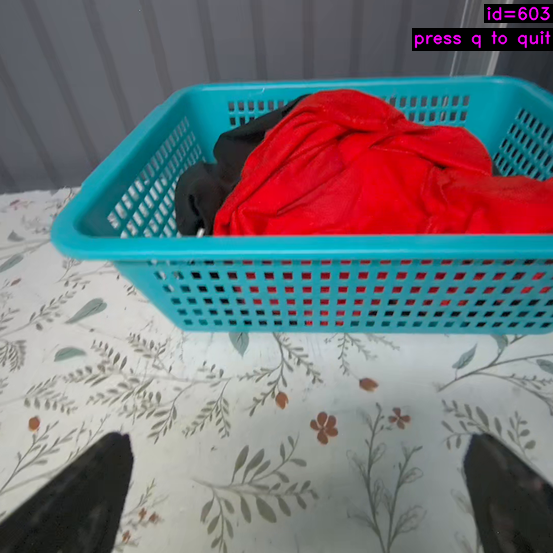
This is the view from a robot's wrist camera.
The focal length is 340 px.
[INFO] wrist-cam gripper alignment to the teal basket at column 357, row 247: right by 2.8 centimetres; up by 1.8 centimetres
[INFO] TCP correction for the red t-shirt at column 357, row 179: right by 5.1 centimetres; up by 1.1 centimetres
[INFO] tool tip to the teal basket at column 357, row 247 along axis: 8.4 centimetres
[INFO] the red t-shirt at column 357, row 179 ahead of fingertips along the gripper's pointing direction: 22.1 centimetres
